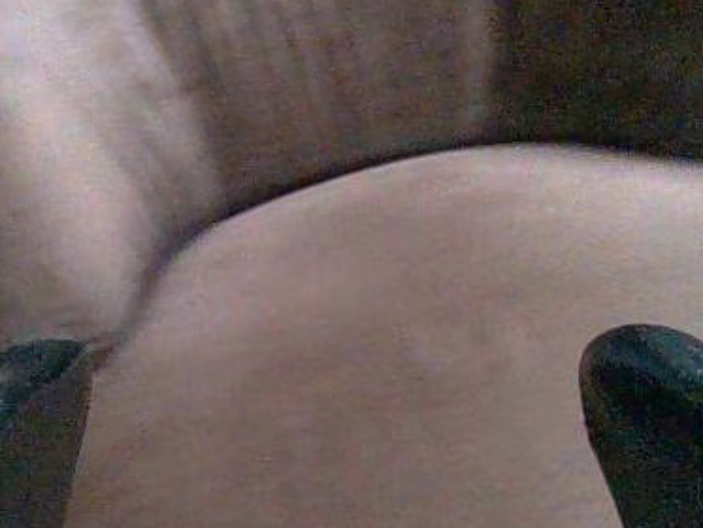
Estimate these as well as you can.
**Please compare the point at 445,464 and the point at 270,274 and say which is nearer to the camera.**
The point at 445,464.

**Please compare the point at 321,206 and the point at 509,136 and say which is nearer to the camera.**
The point at 321,206.

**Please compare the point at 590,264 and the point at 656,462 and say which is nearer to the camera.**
The point at 656,462.

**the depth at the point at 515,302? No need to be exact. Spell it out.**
Fifty-four centimetres.

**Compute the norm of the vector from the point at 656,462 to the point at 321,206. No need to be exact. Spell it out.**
Sixty-seven centimetres.

